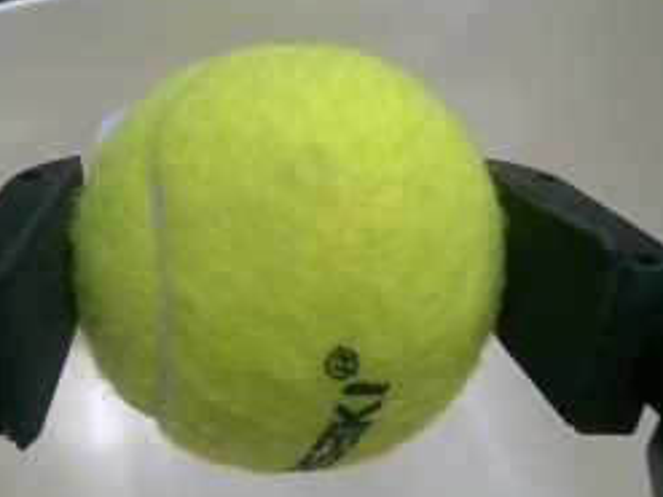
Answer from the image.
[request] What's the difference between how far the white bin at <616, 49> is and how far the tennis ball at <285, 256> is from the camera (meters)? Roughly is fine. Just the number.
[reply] 0.07
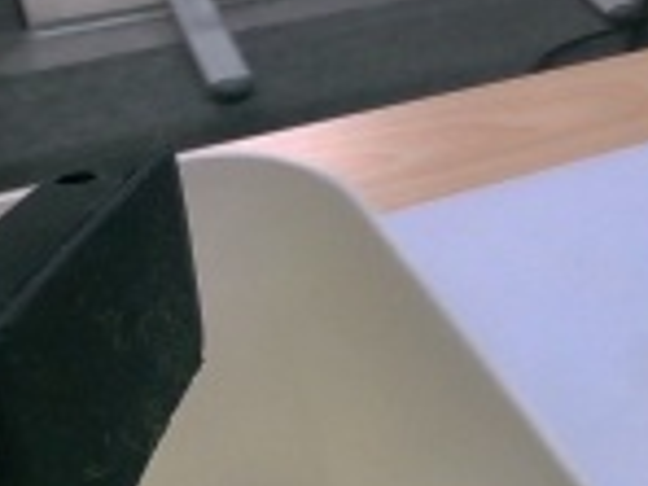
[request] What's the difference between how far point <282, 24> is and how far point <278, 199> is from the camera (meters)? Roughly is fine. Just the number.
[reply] 1.57
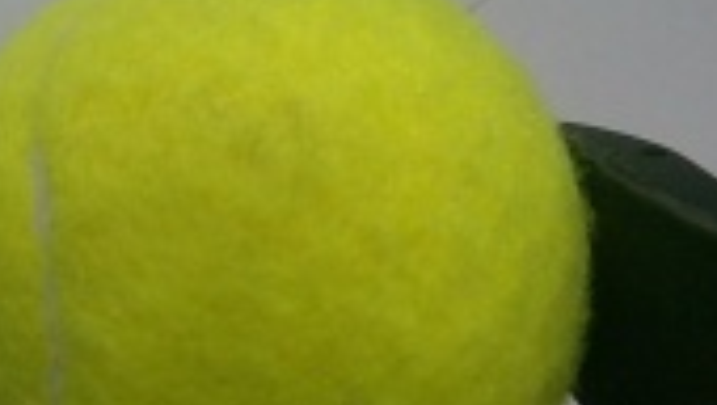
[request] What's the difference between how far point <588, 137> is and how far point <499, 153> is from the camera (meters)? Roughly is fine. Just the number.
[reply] 0.03
